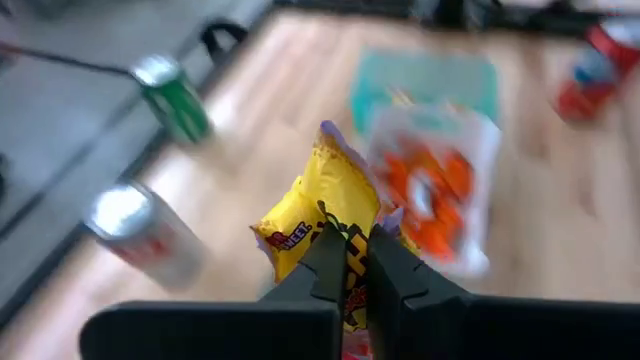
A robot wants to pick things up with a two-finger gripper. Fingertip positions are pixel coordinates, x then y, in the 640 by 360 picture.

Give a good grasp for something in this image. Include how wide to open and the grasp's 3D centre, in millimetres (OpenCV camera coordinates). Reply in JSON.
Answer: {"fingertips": [[100, 260], [172, 194]], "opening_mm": 85, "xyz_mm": [-177, 41, 312]}

